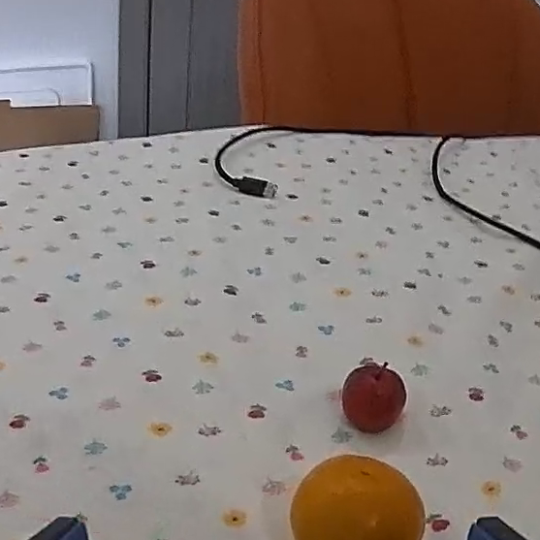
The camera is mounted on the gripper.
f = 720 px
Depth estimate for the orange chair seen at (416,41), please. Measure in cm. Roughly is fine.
Somewhere near 71 centimetres.
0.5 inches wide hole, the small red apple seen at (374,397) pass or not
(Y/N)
N
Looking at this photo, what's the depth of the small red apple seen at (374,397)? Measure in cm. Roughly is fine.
That's 26 centimetres.
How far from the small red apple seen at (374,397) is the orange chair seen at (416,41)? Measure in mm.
Roughly 582 millimetres.
